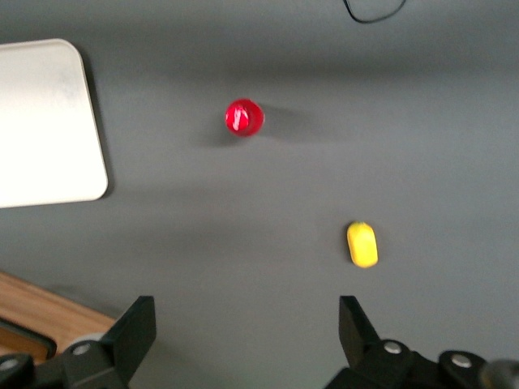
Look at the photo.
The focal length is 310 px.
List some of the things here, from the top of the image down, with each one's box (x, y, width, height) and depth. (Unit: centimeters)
- white rectangular tray: [0, 40, 108, 167]; 54.6 cm
- red cylindrical object: [225, 99, 39, 38]; 35.0 cm
- yellow plastic object: [347, 221, 31, 47]; 53.2 cm

